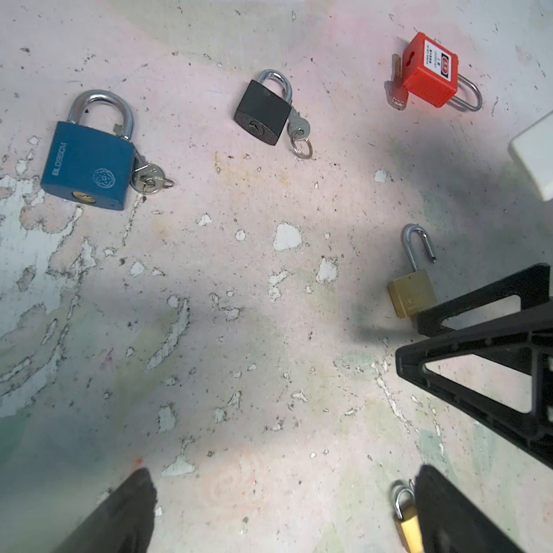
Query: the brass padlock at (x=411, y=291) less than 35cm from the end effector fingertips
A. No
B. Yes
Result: B.
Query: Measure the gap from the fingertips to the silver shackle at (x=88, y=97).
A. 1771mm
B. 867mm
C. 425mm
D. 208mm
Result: D.
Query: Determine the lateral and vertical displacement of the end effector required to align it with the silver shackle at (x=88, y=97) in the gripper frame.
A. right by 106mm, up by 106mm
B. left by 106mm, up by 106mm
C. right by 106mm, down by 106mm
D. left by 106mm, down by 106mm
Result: B.
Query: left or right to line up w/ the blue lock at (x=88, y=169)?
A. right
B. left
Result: B.
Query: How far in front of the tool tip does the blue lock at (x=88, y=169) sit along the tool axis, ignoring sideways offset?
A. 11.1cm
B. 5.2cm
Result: A.
